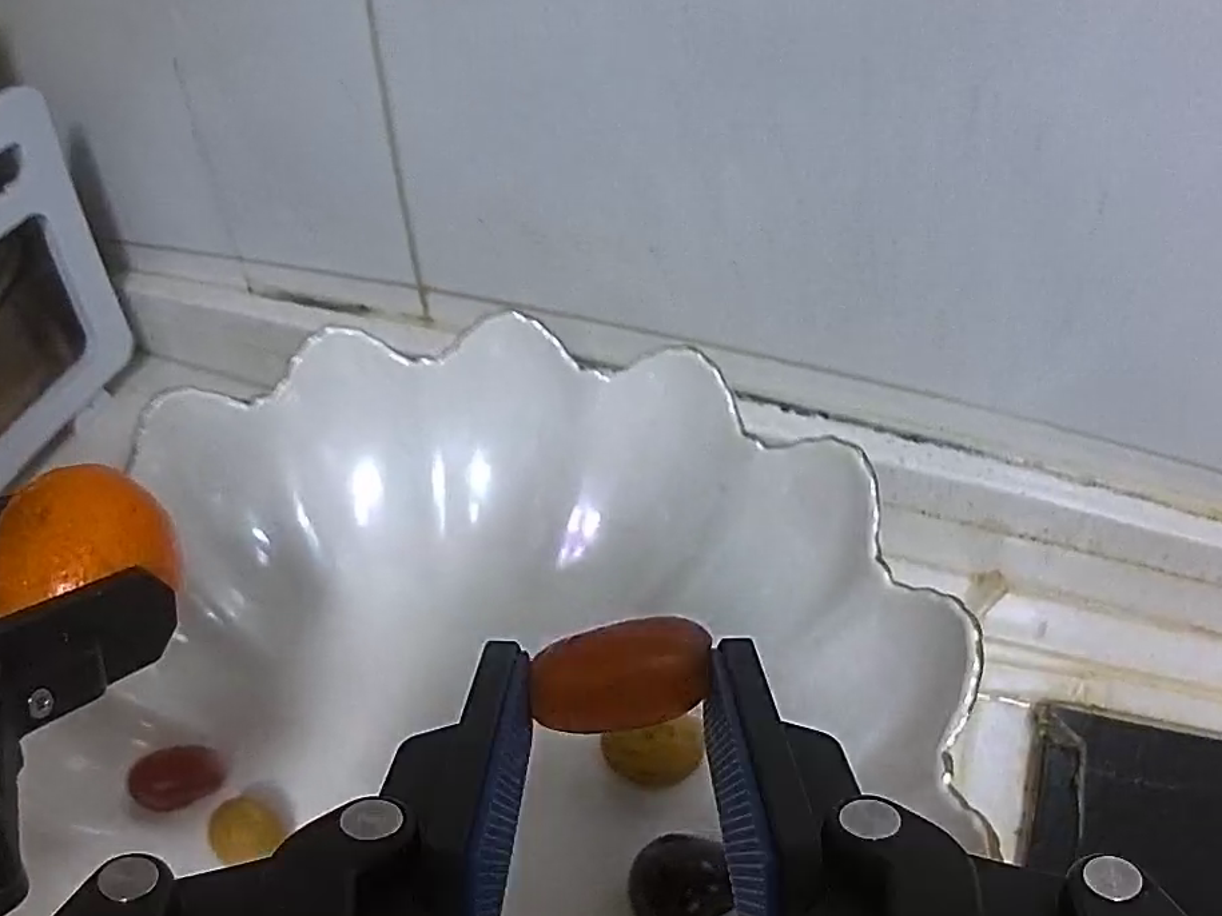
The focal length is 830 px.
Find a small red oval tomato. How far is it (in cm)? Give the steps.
Position in the image: (623, 673)
Edge pixels: (614, 623), (629, 731)
Span in pixels = sqrt((629 - 614)^2 + (731 - 623)^2) = 109 px
Physical span: about 1.6 cm
Depth = focal length * physical span / span in pixels = 830 * 1.6 / 109 = 12.2 cm
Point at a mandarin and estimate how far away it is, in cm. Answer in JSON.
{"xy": [82, 542], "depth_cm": 13.0}
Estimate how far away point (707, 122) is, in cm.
22.5
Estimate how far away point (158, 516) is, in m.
0.146
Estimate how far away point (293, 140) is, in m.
0.287
